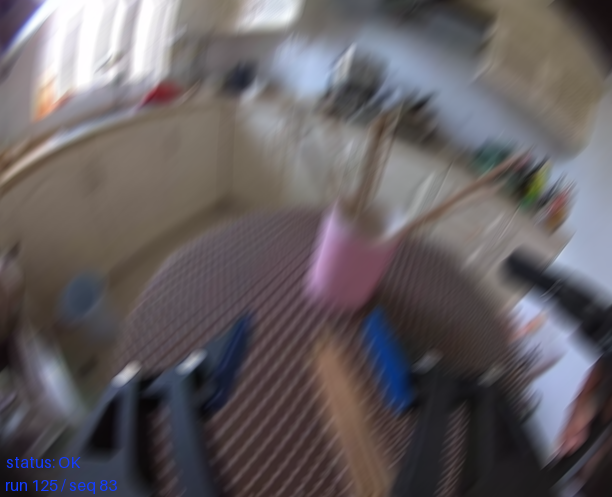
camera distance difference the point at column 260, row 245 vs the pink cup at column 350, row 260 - 0.110 m.
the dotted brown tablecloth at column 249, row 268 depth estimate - 0.299 m.
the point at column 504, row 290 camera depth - 0.990 m.
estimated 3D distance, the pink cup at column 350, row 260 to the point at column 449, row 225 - 1.002 m.
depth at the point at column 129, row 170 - 0.779 m.
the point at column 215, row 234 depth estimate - 0.334 m.
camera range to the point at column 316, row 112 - 0.972 m.
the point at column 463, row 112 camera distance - 1.019 m.
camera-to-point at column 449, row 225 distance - 0.981 m.
